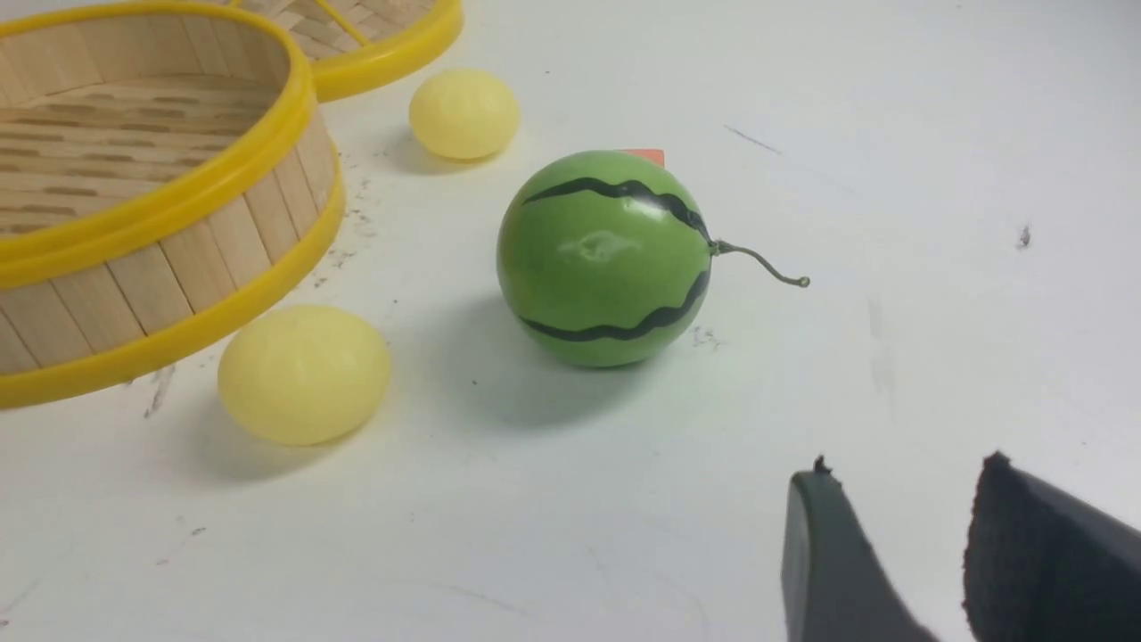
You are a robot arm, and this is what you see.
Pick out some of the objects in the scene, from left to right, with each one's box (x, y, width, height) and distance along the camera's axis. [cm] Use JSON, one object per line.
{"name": "bamboo steamer basket", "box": [0, 1, 345, 406], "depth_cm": 36.3}
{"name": "yellow ball", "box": [218, 305, 172, 141], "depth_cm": 25.8}
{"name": "yellow ball", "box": [409, 69, 112, 91], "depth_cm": 39.3}
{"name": "green toy watermelon", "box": [497, 151, 312, 216], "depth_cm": 25.2}

